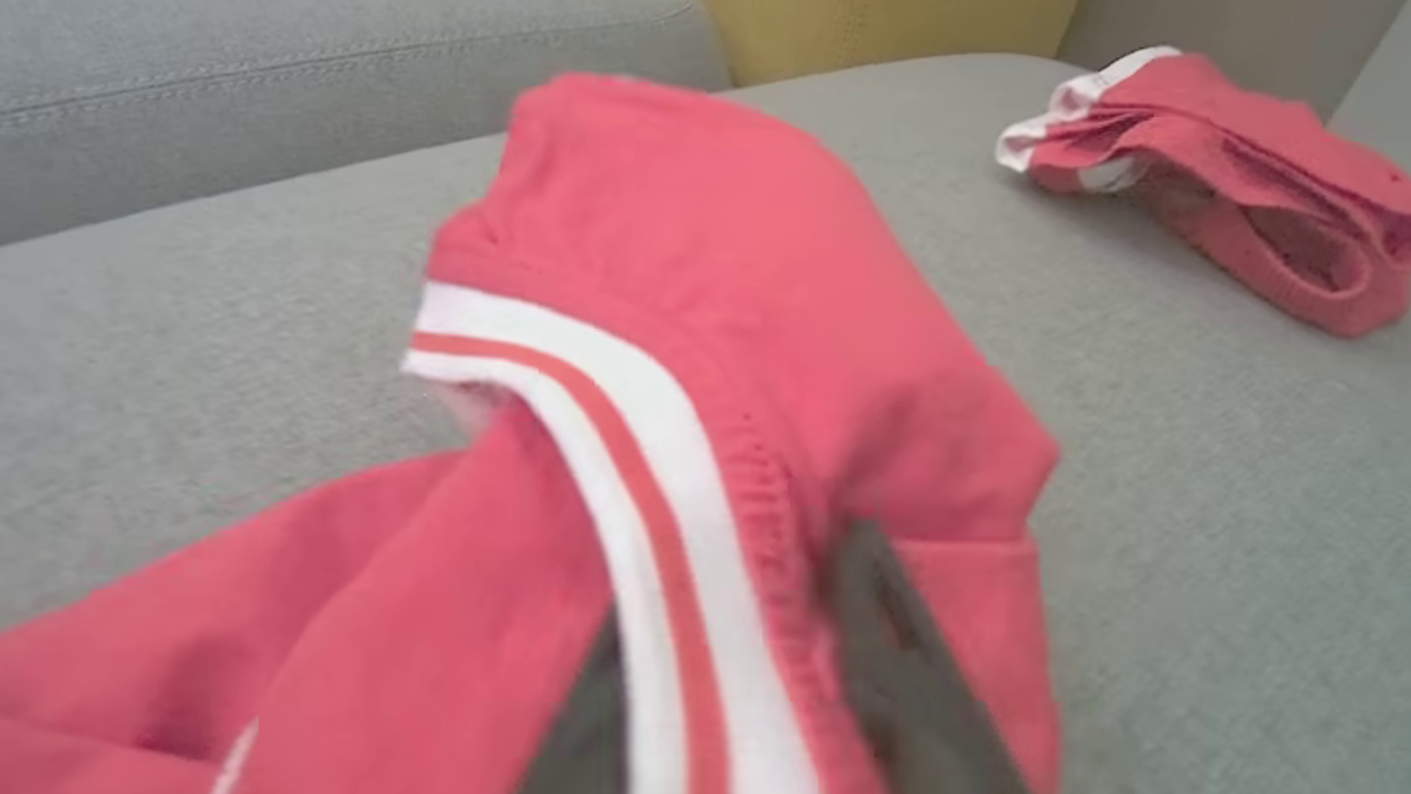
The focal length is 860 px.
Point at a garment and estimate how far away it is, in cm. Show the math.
Pixel: (1278, 196)
Edge pixels: (1198, 247), (1274, 98)
Size in pixels = sqrt((1274 - 1198)^2 + (247 - 98)^2) = 167 px
Physical size: about 6.3 cm
Depth = focal length * physical size / size in pixels = 860 * 6.3 / 167 = 32.4 cm
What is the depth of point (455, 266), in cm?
13.7
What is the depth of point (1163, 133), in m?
0.300
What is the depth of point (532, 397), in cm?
11.3
